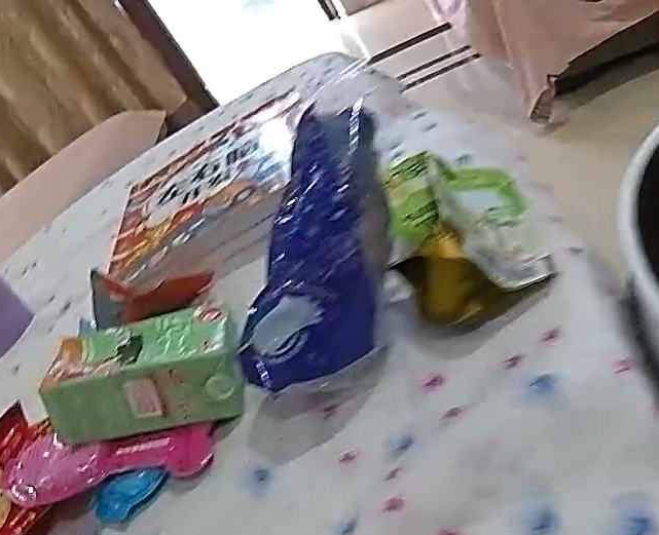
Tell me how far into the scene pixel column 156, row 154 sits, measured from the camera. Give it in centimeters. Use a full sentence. The camera is separated from pixel column 156, row 154 by 68.6 cm.
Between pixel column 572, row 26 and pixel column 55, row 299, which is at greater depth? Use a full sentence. As for pixel column 572, row 26 and pixel column 55, row 299, the farther away is pixel column 572, row 26.
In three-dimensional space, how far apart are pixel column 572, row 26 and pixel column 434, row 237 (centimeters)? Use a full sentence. As the crow flies, pixel column 572, row 26 to pixel column 434, row 237 is 125.1 cm.
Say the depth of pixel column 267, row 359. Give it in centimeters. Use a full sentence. Looking through the camera, pixel column 267, row 359 is about 22.0 cm away.
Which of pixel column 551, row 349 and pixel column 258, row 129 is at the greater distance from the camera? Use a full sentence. Between pixel column 551, row 349 and pixel column 258, row 129, the more distant from the lens is pixel column 258, row 129.
